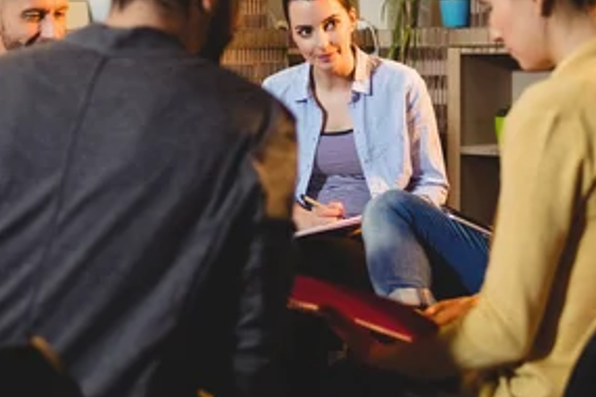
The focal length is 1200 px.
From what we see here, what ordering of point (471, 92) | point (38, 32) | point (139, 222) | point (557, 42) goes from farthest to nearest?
point (471, 92) → point (38, 32) → point (557, 42) → point (139, 222)

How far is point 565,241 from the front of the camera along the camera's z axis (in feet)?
5.14

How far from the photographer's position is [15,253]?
52.3 inches

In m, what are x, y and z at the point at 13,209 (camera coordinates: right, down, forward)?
(-0.32, 0.01, 1.33)

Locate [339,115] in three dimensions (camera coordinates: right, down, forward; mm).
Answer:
(113, -223, 3238)

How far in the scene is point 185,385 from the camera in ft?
4.56

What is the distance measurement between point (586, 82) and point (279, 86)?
6.11ft

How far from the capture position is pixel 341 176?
317 cm

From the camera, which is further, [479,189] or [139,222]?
[479,189]

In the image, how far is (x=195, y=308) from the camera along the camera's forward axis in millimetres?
1350

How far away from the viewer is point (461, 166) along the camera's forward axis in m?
4.47

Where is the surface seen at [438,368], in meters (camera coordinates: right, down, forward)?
(0.19, 0.23, 1.62)

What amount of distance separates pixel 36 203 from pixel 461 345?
605 mm

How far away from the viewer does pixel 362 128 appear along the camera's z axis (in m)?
3.20

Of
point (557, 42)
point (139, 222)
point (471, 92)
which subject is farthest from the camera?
point (471, 92)

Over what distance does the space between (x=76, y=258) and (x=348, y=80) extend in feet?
6.65

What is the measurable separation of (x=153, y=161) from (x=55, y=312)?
201 millimetres

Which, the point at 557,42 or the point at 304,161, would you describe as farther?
the point at 304,161

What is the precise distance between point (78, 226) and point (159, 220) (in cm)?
9

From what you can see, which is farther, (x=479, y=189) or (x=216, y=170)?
(x=479, y=189)

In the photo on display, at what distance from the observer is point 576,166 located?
153 cm

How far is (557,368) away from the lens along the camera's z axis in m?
1.62

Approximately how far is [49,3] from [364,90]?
2.84 ft
